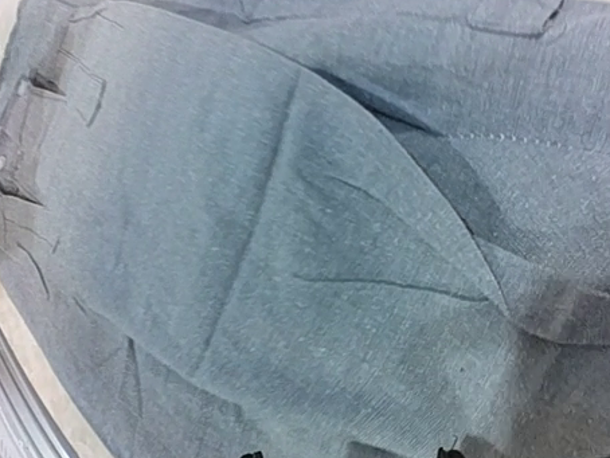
**Is point (x=489, y=293) more distant from the camera than 80 mm?**
yes

**Is point (x=219, y=233) more distant from the camera than 90 mm?**
yes

**Is point (x=66, y=53) more distant from the camera than 220 mm?**
yes

**Is point (x=290, y=383) more distant from the camera than 70 mm?**
yes

